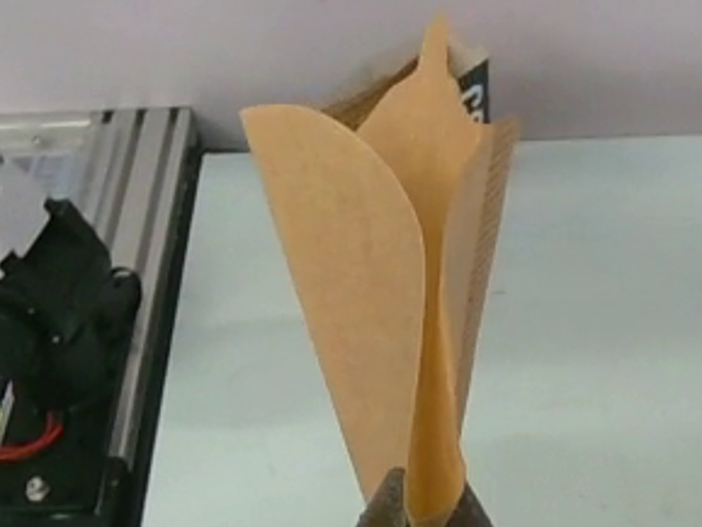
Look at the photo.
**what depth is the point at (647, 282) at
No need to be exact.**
around 69 cm

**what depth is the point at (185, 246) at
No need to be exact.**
around 77 cm

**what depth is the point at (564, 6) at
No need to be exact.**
around 79 cm

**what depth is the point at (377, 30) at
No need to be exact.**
around 82 cm

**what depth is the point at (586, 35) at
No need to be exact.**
around 81 cm

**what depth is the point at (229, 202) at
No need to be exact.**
around 80 cm

